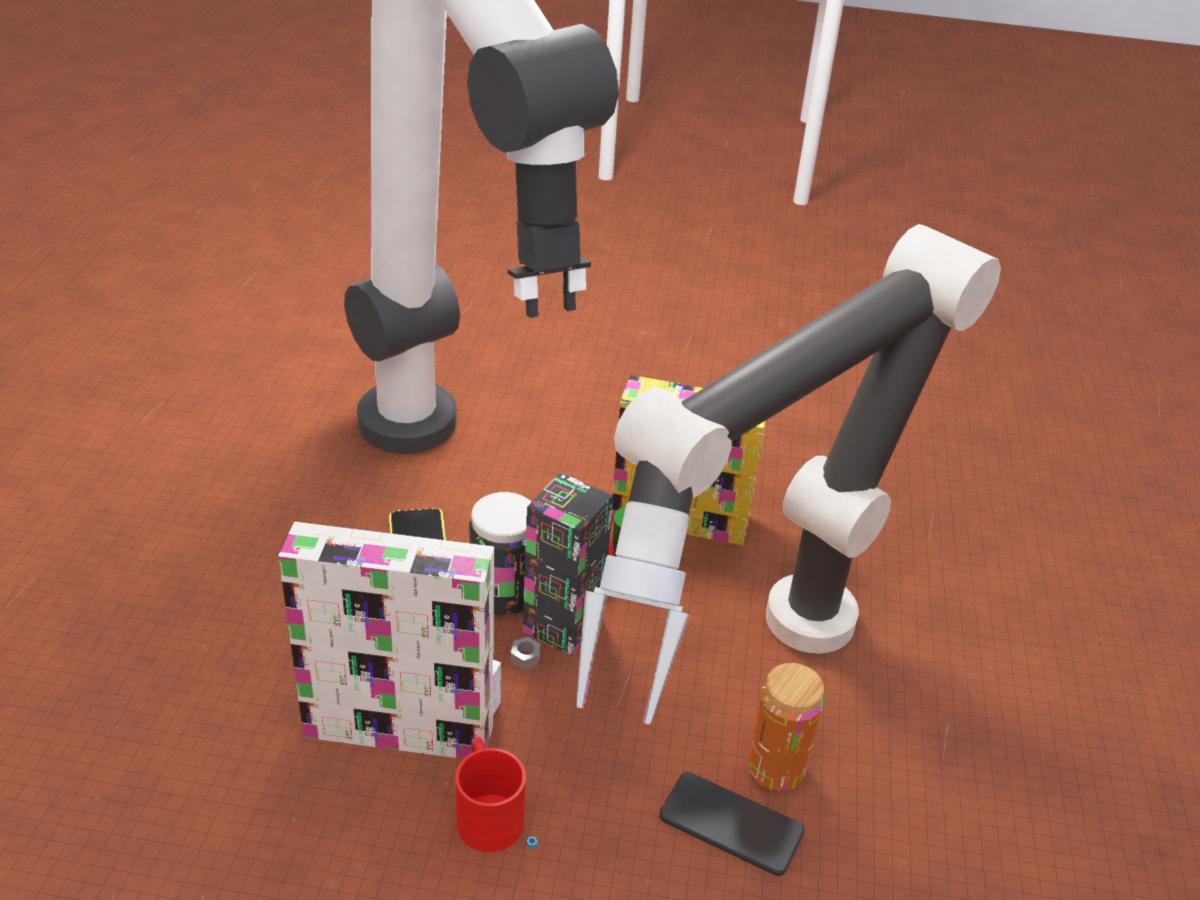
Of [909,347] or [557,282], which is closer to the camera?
[909,347]

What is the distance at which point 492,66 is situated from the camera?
1.267 metres

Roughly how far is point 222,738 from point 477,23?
2.642 feet

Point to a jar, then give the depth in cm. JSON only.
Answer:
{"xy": [785, 726], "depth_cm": 129.9}

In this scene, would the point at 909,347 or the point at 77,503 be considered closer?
the point at 909,347

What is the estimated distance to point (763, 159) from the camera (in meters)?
2.574

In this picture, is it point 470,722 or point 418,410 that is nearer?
point 470,722

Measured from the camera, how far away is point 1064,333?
2125 millimetres

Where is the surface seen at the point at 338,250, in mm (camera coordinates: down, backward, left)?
(-346, -2199, 453)

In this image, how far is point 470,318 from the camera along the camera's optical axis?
2057 millimetres

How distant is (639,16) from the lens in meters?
2.640

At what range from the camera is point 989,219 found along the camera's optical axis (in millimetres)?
2427

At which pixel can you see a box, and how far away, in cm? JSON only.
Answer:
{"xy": [564, 558], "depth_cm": 141.7}

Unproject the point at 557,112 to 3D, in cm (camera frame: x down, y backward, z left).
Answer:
(-33.8, -127.1, 4.3)

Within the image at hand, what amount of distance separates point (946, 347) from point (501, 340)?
0.724 meters

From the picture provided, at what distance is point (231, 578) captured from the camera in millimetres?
1572

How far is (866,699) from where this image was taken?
1.479 m

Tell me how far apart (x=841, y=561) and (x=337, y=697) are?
58.5 centimetres

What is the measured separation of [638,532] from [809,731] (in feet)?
0.898
